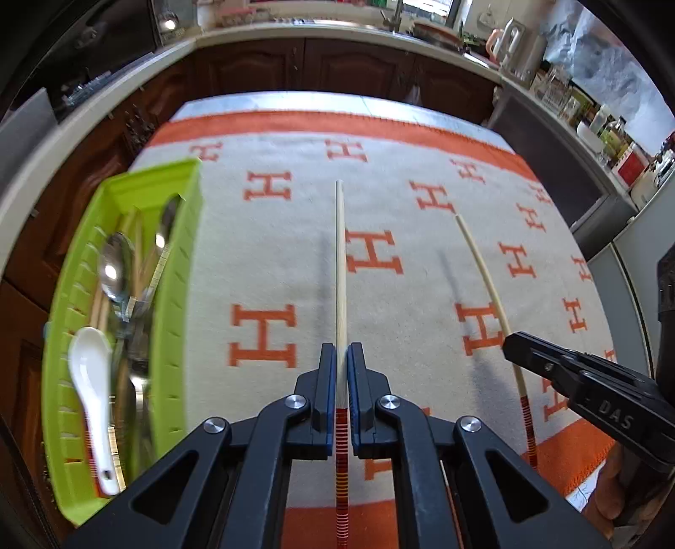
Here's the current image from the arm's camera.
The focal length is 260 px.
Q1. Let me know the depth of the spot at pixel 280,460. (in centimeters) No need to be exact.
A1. About 6 centimeters from the camera.

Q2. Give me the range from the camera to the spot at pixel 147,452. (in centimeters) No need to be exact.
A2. Depth: 11 centimeters.

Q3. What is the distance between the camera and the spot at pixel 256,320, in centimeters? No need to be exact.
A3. 18 centimeters, roughly.

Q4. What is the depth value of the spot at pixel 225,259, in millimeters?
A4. Somewhere near 196 millimeters.

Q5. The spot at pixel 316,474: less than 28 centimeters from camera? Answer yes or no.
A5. yes

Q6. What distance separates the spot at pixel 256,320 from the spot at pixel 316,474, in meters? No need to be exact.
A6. Around 0.11 meters.

